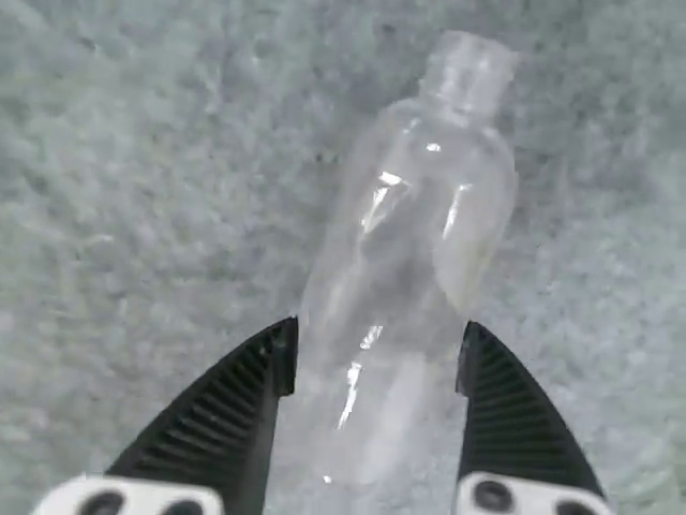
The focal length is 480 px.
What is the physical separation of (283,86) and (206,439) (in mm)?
90

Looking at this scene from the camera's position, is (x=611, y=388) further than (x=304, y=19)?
Yes

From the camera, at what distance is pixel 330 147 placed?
0.14 m

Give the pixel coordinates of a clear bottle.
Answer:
(414,225)

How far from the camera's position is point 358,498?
0.591 feet

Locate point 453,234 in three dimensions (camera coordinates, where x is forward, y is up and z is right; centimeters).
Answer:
(13.2, 0.6, 2.8)

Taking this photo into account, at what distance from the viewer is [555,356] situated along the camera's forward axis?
16.3 cm

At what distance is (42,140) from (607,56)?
15.6 centimetres

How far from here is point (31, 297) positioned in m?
0.15

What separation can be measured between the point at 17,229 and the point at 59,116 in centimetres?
3.7

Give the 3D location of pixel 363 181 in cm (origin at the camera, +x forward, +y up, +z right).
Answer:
(13.1, 2.1, 0.3)

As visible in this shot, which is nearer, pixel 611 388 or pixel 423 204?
pixel 423 204

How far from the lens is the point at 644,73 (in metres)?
0.13

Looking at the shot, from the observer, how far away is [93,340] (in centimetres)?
15.5

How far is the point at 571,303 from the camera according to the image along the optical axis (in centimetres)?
15.7

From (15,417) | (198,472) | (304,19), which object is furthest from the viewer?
(15,417)

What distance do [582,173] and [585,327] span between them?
52 mm

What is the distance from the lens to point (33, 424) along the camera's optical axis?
16.5 centimetres
